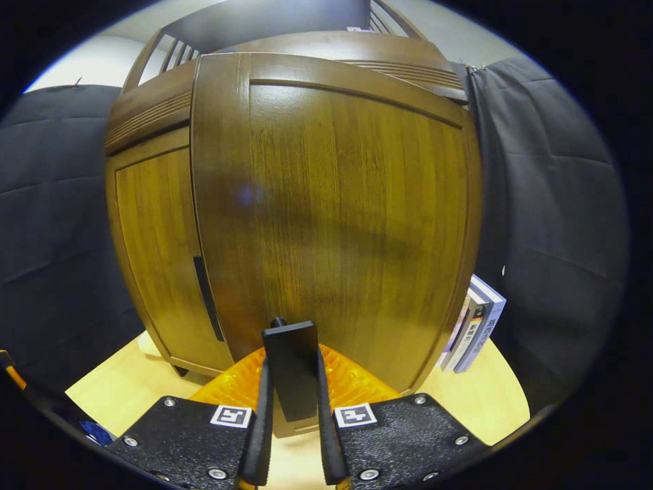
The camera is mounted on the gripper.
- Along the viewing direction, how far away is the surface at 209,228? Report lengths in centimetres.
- 11.5 centimetres
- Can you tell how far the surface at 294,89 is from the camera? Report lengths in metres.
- 0.114 metres
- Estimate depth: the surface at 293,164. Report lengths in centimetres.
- 13.0 centimetres
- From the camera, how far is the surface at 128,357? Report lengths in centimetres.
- 34.3 centimetres
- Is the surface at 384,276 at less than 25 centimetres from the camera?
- yes
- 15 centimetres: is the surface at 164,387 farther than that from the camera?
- yes
